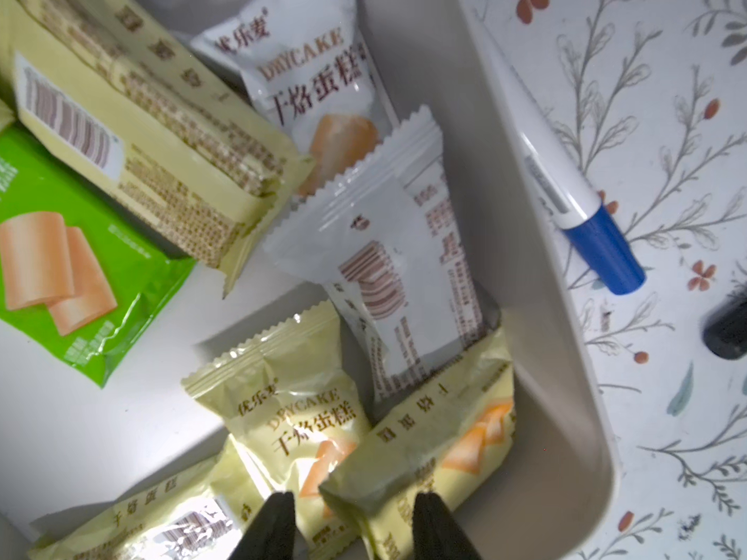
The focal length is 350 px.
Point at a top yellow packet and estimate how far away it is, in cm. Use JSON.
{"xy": [119, 99], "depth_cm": 7.8}
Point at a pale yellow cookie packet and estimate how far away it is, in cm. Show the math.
Position in the image: (442, 439)
Edge pixels: (354, 528), (512, 372)
Apparent size = sqrt((512 - 354)^2 + (528 - 372)^2) = 222 px
Physical size ≈ 6.5 cm
Distance = focal length * physical size / apparent size = 350 * 6.5 / 222 = 10.2 cm
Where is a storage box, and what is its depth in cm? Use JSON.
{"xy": [52, 443], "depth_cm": 12.2}
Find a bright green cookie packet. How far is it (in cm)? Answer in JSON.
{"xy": [10, 231], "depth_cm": 9.5}
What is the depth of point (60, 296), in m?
0.101
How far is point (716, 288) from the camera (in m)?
0.162
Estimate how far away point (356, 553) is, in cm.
13.3
